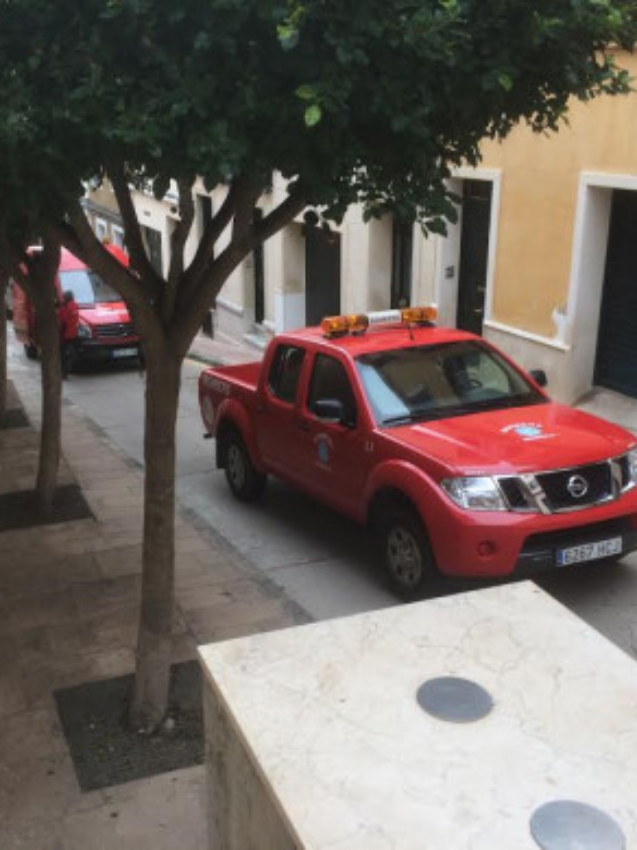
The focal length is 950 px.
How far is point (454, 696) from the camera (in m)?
2.863
